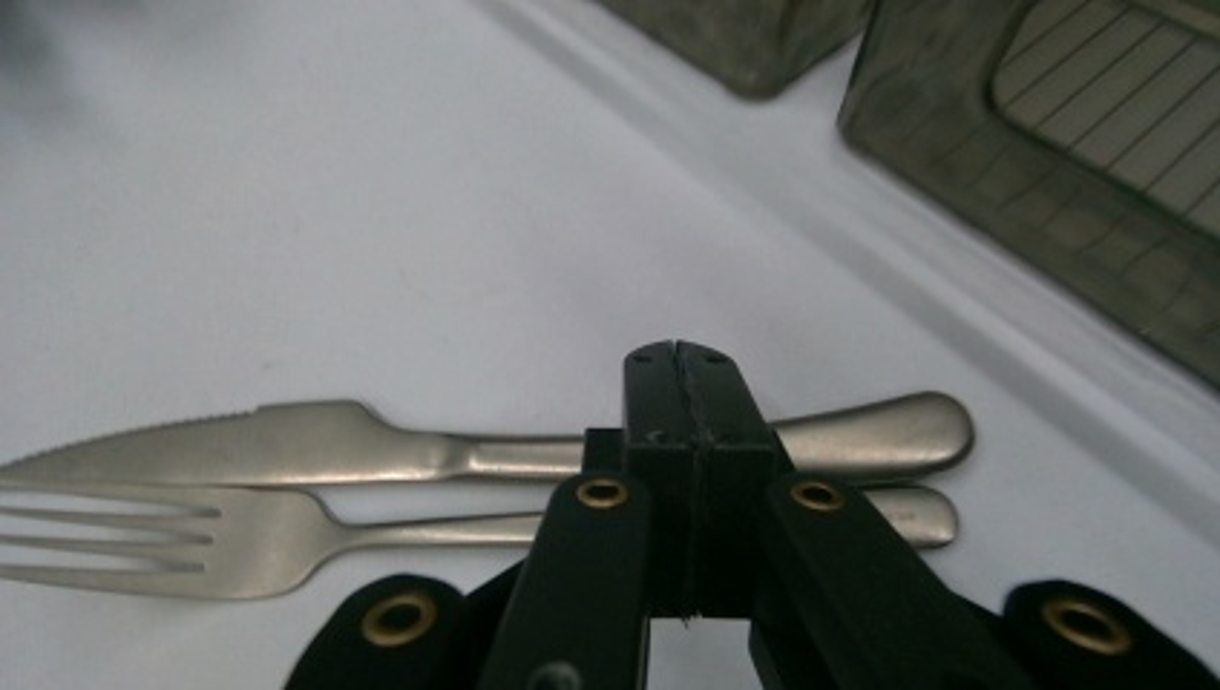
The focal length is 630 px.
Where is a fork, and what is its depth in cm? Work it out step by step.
Pixel: (248, 539)
Endpoints: (266, 597), (270, 491)
Span in the image = √((270 − 266)² + (597 − 491)²) = 106 px
True span ≈ 2.3 cm
Depth = focal length × true span / span in the image = 630 × 2.3 / 106 = 13.7 cm
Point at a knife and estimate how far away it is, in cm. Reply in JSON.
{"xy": [303, 444], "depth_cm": 14.6}
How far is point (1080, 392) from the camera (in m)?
0.137
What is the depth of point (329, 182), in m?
0.189
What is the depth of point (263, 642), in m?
0.128
